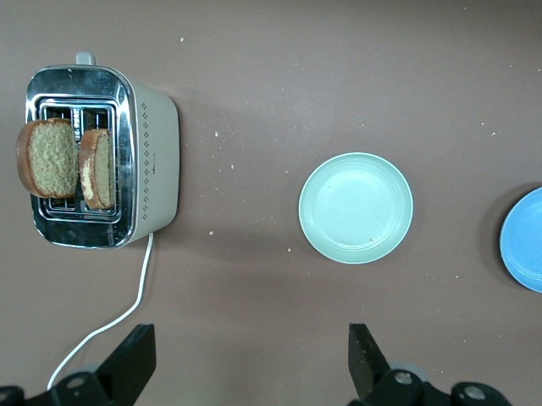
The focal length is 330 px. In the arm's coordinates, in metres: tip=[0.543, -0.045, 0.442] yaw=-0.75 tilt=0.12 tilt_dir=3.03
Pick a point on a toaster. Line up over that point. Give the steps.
Toaster: at (95, 96)
Spot straight below the gripper: (291, 202)
Offset right in the picture ≈ -0.246 m
Offset up in the picture ≈ 0.164 m
Picture right, in the arm's axes = (cos(yaw), sin(yaw)) = (cos(-0.75), sin(-0.75)) = (0.732, -0.682)
Picture up, in the arm's axes = (-sin(yaw), cos(yaw)) = (0.682, 0.732)
Move = offset right · picture right + offset up · picture up = -0.246 · (0.732, -0.682) + 0.164 · (0.682, 0.732) = (-0.068, 0.288) m
New position = tip + move = (0.543, -0.045) + (-0.068, 0.288) = (0.475, 0.243) m
Length of the move = √((-0.068)² + 0.288²) = 0.296 m
Lined up before the move (within 0.02 m)? 0.296 ≥ 0.02, so no
